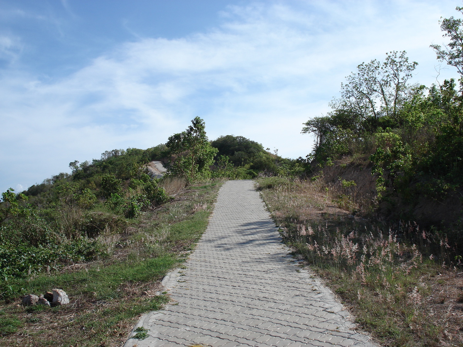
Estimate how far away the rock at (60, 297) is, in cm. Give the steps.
Edge pixels: (52, 300), (69, 301)
Actual size ~ 26.0 cm
Size in the image = sqrt((69 - 52)**2 + (301 - 300)**2) = 17 px
Focal length ~ 320 px
Depth = focal length * actual size / size in the image = 320 * 26.0 / 17 = 489.4 cm
